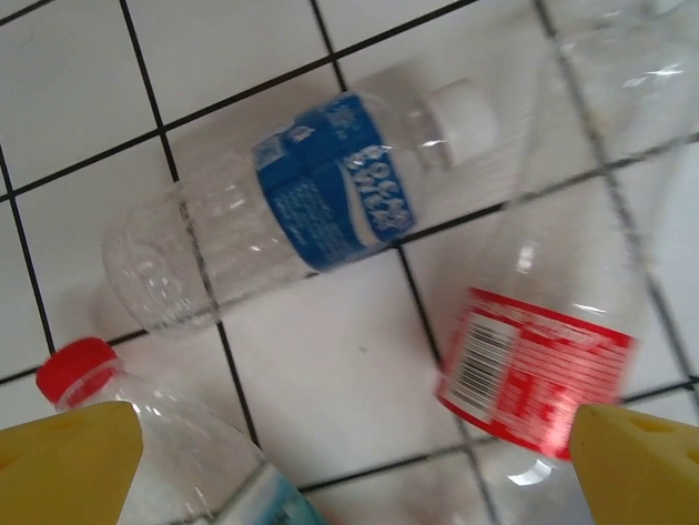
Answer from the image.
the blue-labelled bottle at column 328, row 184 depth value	15.5 cm
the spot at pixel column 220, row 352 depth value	22.4 cm
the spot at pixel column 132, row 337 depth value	23.3 cm
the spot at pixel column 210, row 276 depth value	18.4 cm
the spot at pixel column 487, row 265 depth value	20.4 cm
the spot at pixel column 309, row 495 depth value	21.3 cm
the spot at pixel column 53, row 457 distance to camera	6.8 cm
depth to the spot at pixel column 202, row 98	23.3 cm
